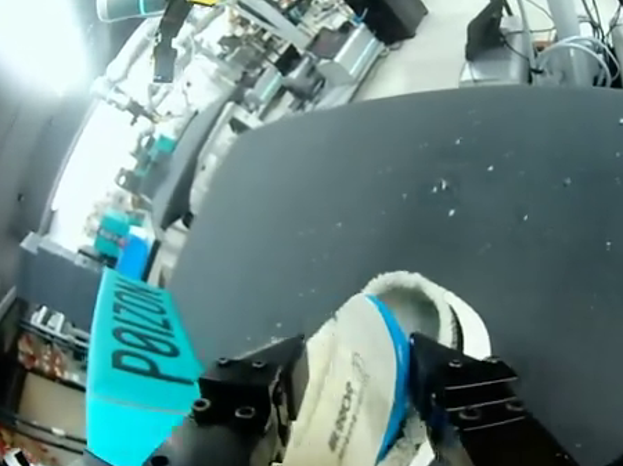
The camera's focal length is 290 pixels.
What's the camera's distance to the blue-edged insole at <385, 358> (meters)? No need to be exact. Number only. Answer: 0.10
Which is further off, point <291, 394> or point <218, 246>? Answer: point <218, 246>
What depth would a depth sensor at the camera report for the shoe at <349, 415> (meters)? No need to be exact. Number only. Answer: 0.11
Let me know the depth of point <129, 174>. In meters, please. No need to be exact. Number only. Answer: 5.13
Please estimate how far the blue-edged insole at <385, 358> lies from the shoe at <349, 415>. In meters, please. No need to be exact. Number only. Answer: 0.03
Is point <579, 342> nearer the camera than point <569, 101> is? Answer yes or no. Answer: yes
